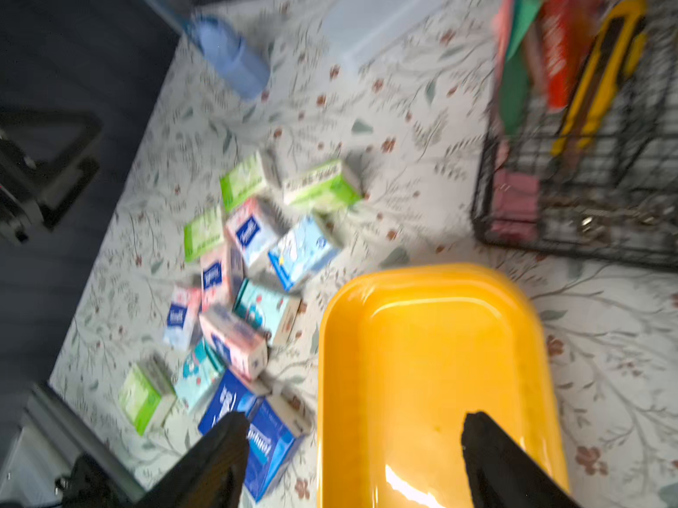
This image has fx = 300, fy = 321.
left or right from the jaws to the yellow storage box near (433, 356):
Right
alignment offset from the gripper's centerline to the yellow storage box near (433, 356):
Right by 67 mm, then down by 109 mm
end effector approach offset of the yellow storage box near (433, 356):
145 mm
